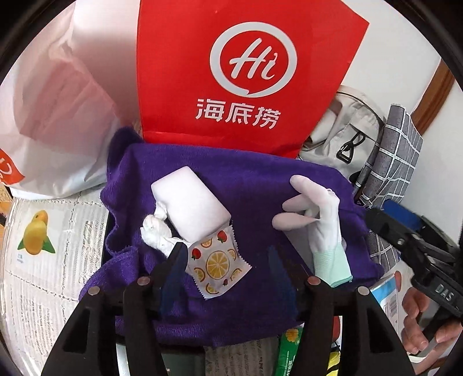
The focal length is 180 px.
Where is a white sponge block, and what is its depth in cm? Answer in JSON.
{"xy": [190, 202], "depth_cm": 17.5}
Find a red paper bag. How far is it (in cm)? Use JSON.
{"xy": [246, 72], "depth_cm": 13.9}
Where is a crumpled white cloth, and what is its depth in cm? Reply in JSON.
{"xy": [157, 234], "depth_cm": 15.9}
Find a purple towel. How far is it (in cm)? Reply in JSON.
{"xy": [246, 185], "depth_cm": 24.2}
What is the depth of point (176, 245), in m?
0.107
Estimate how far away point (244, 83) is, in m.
0.150
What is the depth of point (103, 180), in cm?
18.5
